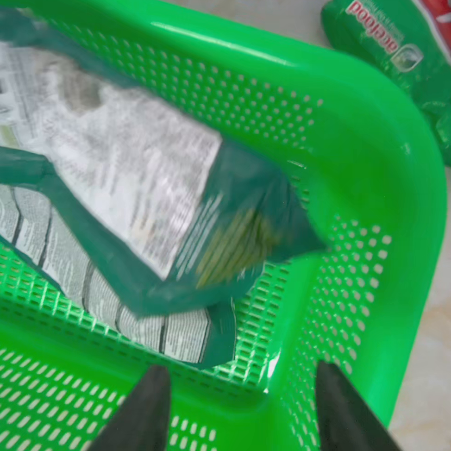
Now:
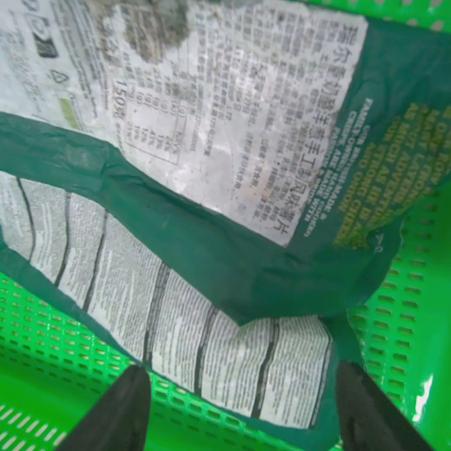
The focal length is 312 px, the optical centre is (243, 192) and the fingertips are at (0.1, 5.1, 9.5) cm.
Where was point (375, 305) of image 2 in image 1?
[255, 292]
